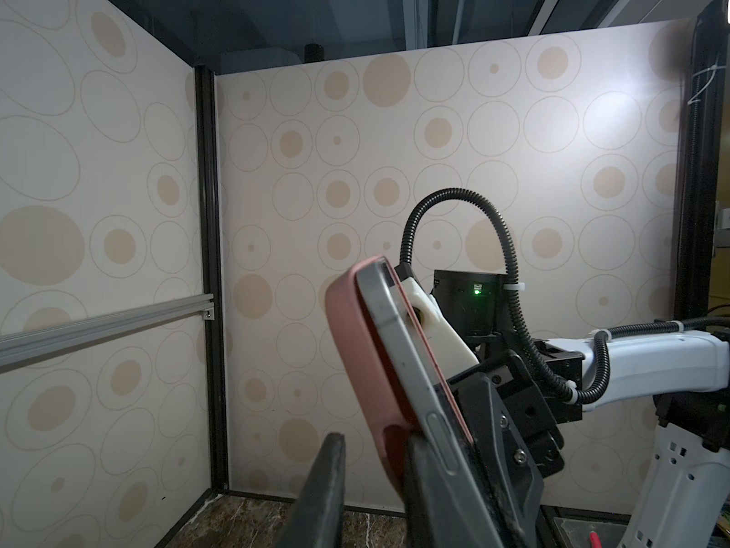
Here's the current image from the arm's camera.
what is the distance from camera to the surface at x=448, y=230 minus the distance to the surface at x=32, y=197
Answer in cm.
Approx. 21.8 cm

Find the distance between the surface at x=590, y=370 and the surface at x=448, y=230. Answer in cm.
Approx. 42.1 cm

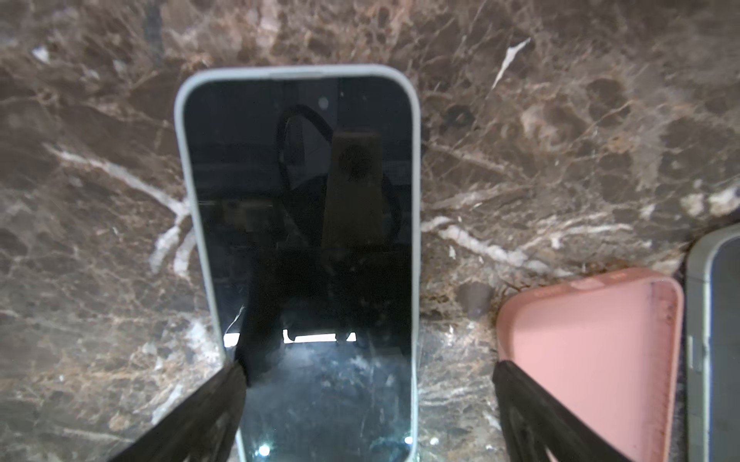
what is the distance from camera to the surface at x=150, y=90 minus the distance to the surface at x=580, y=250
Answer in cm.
Approx. -2.3 cm

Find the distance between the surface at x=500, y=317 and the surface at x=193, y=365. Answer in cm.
Approx. 13.0 cm

